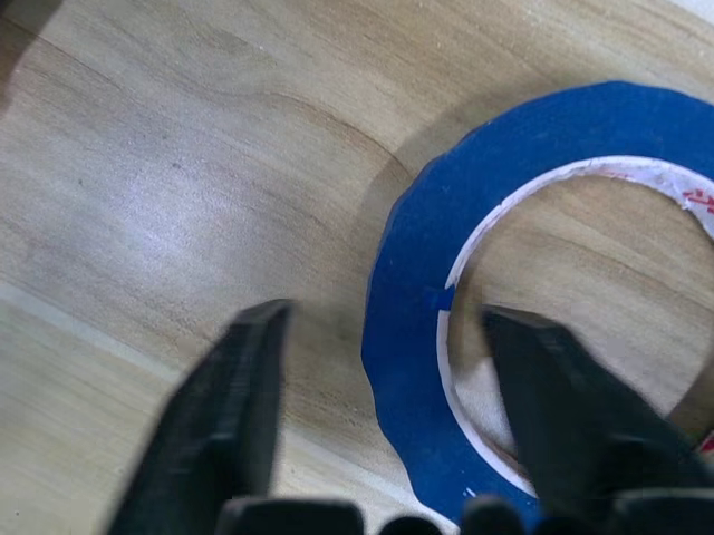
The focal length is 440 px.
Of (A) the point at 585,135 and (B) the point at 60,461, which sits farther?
(B) the point at 60,461

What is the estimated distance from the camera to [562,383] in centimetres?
7.3

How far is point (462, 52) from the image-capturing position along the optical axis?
0.360ft

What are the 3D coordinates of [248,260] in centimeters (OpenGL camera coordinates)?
(-2.7, 0.2, -11.3)

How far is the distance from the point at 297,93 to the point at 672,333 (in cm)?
11.5

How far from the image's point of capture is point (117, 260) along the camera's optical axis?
0.114m

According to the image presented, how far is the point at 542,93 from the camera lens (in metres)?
0.111

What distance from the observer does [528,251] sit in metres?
0.113

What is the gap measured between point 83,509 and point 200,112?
114 mm

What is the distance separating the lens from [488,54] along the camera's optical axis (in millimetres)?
110

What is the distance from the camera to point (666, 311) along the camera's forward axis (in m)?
0.113

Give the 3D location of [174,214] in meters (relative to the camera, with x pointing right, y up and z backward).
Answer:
(-0.046, 0.014, -0.113)

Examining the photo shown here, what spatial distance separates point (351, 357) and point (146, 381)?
5.6 cm

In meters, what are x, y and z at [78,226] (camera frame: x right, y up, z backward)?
(-0.071, 0.011, -0.113)

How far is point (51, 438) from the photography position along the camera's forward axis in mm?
120

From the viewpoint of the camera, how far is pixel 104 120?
11.1 cm

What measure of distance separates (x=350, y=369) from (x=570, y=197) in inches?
2.81

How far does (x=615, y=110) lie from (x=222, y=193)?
95mm

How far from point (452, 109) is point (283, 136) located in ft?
0.142
